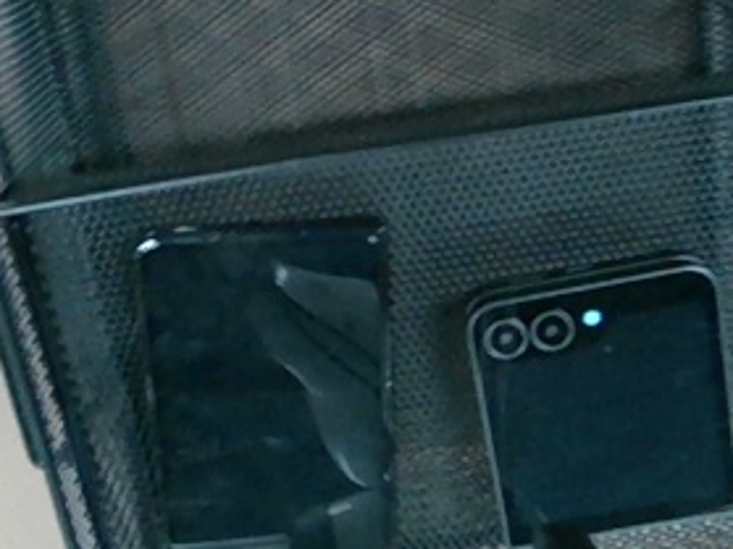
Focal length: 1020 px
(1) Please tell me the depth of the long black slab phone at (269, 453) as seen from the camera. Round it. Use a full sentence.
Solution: Along the camera's viewing axis, the long black slab phone at (269, 453) is 0.31 m out.
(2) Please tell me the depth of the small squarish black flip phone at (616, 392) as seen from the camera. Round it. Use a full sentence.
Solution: Along the camera's viewing axis, the small squarish black flip phone at (616, 392) is 0.30 m out.
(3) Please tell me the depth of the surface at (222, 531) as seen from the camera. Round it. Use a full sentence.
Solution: Along the camera's viewing axis, the surface at (222, 531) is 0.32 m out.
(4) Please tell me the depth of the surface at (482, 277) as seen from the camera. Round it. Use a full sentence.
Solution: Along the camera's viewing axis, the surface at (482, 277) is 0.30 m out.
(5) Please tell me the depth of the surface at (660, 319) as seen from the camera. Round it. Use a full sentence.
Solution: Along the camera's viewing axis, the surface at (660, 319) is 0.29 m out.
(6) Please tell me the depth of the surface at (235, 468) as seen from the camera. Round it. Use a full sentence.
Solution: Along the camera's viewing axis, the surface at (235, 468) is 0.31 m out.
